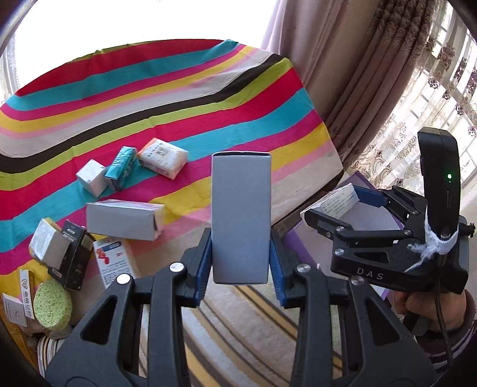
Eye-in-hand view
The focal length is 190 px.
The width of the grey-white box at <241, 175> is 34 mm.
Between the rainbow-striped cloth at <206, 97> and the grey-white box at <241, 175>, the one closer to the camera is the grey-white box.
